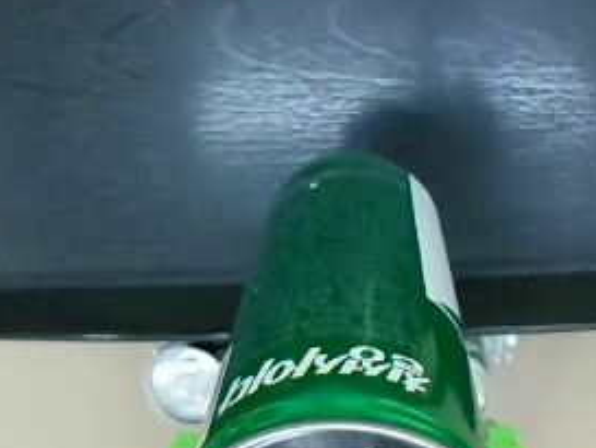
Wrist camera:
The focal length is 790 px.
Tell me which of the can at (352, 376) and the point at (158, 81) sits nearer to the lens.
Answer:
the can at (352, 376)
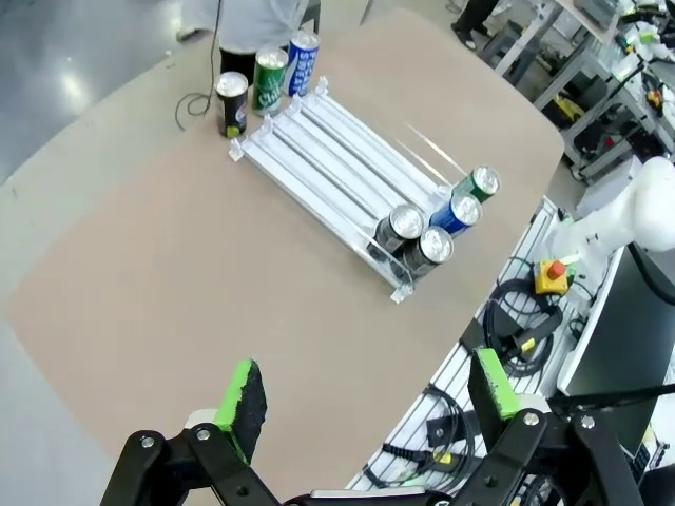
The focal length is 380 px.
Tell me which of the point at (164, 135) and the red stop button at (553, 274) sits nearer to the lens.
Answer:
the red stop button at (553, 274)
